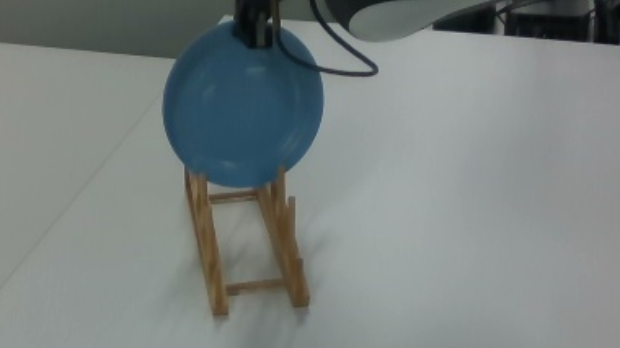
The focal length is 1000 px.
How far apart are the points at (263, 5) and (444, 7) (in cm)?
24.0
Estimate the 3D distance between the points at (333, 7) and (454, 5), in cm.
10.6
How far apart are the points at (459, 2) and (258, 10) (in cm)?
25.9
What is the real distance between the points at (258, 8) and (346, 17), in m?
0.191
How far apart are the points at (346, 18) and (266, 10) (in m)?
0.191
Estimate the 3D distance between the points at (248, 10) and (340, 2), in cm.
22.1
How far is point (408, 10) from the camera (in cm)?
86.1
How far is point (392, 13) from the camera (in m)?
0.863
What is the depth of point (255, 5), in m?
1.053
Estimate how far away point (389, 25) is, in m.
0.875
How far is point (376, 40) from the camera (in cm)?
90.3
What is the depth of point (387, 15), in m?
0.865
